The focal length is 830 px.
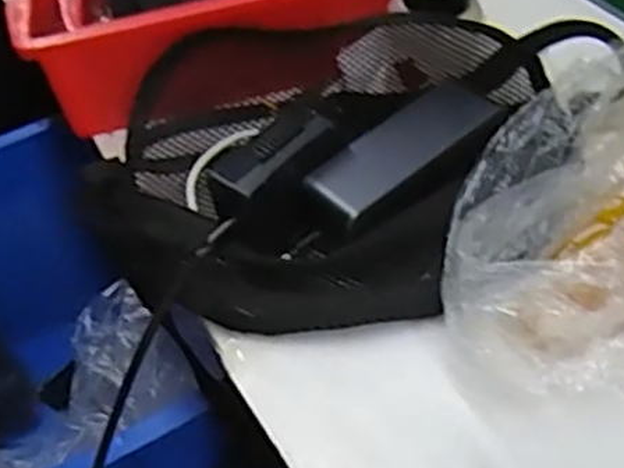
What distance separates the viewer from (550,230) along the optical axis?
1.420 ft

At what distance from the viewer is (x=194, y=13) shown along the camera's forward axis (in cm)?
52.3

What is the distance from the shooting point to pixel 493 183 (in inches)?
17.51

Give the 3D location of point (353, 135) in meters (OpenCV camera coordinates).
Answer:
(0.024, -0.056, 0.474)

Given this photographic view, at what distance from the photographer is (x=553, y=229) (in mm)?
434

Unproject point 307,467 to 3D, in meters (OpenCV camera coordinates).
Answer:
(-0.002, 0.110, 0.403)

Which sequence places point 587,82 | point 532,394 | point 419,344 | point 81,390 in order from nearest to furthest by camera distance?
point 532,394, point 419,344, point 587,82, point 81,390

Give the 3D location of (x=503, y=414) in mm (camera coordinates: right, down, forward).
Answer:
(94, 88, 404)

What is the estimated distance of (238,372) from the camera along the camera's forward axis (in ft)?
1.471

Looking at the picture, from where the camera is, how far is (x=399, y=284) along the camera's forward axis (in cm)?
45.2

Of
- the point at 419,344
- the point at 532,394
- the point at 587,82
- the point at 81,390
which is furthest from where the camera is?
the point at 81,390

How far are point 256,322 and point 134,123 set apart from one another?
6.21 inches

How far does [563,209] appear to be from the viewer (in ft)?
1.423

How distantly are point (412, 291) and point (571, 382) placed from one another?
0.106 metres

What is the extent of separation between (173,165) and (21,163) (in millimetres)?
381

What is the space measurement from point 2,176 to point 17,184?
0.016 m

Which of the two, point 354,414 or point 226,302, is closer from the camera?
point 354,414

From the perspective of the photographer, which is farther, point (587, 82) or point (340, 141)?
point (587, 82)

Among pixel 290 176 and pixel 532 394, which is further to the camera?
pixel 290 176

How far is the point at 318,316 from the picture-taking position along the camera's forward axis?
45.2 centimetres

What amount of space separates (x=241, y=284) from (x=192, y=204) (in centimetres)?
5.4

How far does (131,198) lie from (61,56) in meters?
0.108

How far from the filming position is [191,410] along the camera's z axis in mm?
630
